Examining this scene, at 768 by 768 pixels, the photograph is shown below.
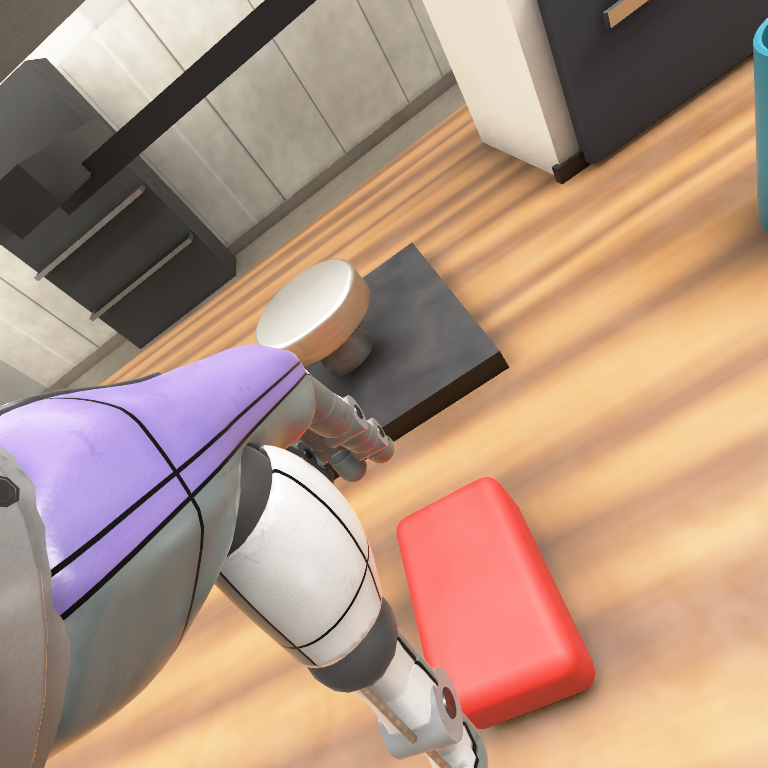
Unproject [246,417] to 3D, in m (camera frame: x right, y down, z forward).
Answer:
(-0.028, 0.007, 0.093)

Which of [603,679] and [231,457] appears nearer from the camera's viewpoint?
[231,457]

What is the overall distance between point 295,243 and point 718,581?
63.7 centimetres

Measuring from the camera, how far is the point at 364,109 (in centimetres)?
343.5

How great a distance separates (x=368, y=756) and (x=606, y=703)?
11.1 centimetres

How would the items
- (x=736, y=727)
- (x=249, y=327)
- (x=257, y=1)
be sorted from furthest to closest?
(x=257, y=1) → (x=249, y=327) → (x=736, y=727)

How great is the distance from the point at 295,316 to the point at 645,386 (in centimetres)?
23.4

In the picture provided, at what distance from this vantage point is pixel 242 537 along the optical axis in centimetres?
8.4

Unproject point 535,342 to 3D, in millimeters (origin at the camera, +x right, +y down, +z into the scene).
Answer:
(103, -28, 312)

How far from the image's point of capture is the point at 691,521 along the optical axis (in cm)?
20.1

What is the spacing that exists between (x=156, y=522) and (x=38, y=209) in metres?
1.941

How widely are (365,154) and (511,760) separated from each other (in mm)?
3928

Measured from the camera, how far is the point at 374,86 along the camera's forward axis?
11.031ft

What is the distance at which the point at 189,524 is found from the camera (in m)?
0.065

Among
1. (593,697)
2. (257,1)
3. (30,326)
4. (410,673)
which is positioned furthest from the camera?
(30,326)

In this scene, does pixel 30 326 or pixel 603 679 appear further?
pixel 30 326

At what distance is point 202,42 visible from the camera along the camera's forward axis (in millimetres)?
2984

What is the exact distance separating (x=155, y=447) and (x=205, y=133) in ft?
12.770

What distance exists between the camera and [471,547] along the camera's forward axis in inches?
8.06

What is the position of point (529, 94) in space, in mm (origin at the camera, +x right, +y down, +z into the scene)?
(118, -235, 373)

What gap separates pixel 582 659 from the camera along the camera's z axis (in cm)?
16.9

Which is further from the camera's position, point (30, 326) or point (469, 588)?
point (30, 326)

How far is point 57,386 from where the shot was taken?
4.128m
